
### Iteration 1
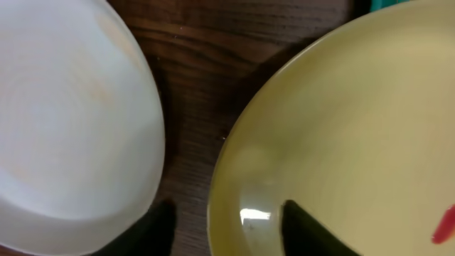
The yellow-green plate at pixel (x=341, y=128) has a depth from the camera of twelve centimetres.

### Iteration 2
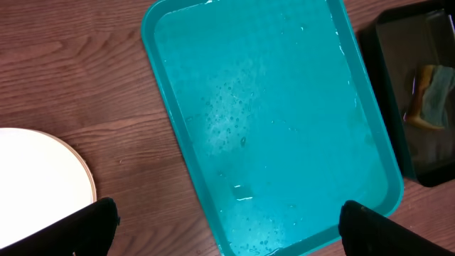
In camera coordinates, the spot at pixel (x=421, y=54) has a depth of thirty-eight centimetres.
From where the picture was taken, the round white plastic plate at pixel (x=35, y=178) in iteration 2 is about twenty-nine centimetres away.
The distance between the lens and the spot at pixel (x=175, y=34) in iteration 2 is thirty-three centimetres.
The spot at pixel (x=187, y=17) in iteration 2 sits thirty-three centimetres from the camera.
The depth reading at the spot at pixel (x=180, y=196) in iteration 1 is sixteen centimetres.
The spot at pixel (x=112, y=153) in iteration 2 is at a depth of thirty-one centimetres.
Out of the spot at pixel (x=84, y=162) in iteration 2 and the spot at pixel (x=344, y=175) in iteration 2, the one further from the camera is the spot at pixel (x=344, y=175) in iteration 2.
